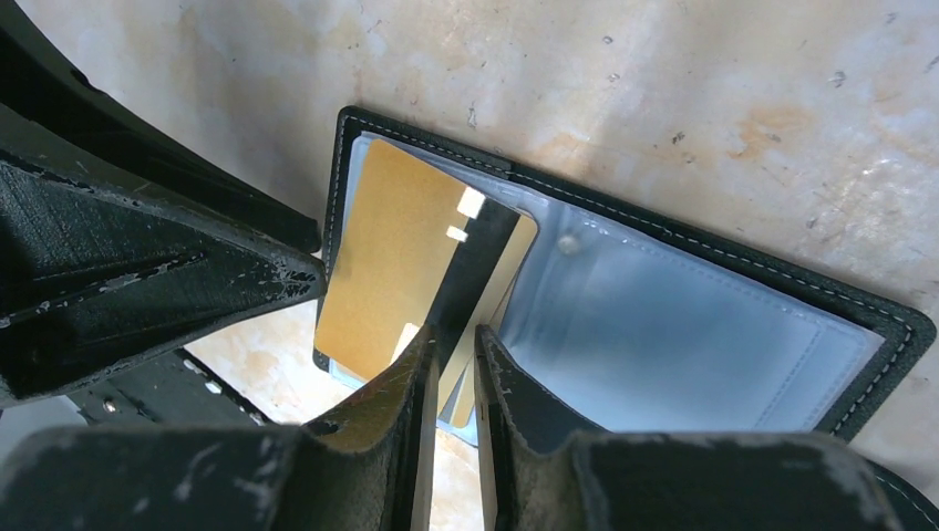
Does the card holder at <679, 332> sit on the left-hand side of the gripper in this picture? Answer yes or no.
no
